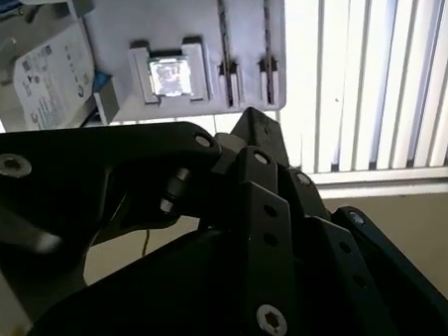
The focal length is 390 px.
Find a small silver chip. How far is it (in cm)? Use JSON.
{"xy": [170, 73], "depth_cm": 34.5}
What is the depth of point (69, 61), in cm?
30.5
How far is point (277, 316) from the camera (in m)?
0.065
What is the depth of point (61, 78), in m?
0.292
